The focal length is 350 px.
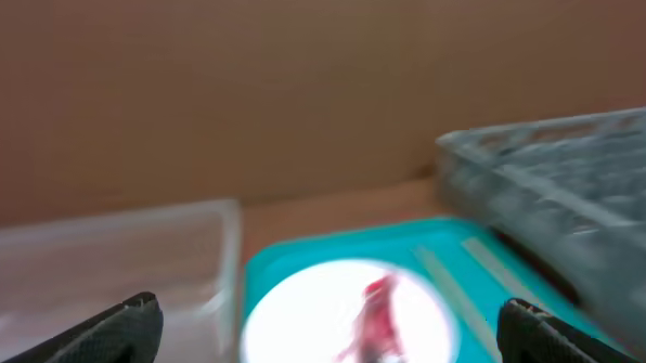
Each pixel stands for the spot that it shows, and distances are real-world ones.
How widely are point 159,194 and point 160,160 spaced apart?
0.194 ft

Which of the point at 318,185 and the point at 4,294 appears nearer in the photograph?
the point at 4,294

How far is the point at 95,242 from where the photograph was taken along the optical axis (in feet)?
1.263

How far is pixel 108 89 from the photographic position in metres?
0.517

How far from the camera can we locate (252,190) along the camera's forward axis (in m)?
0.615

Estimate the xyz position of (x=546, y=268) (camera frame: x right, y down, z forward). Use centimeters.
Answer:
(24.5, 9.5, 37.6)

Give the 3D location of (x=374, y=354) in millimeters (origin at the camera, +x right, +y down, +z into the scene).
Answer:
(45, 151, 303)

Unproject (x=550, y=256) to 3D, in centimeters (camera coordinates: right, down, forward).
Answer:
(24.3, 8.0, 36.7)

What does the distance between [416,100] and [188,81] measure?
376mm

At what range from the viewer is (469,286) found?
37.9cm

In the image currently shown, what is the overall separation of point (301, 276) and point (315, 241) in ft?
0.284

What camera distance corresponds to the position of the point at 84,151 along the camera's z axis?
0.543 meters

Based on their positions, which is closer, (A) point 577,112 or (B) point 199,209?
(B) point 199,209

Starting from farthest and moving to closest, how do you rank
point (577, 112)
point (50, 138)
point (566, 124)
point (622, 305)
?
1. point (577, 112)
2. point (566, 124)
3. point (50, 138)
4. point (622, 305)

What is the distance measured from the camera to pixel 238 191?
0.612m

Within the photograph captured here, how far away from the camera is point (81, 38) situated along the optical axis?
488mm

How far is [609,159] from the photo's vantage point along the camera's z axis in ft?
1.899

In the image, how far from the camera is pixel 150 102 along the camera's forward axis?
0.534m

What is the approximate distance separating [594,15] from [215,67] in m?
0.679

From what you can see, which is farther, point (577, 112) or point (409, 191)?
point (577, 112)

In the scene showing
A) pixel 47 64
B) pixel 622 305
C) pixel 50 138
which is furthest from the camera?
pixel 50 138

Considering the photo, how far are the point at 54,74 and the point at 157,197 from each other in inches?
8.77

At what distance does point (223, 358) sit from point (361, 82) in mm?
455
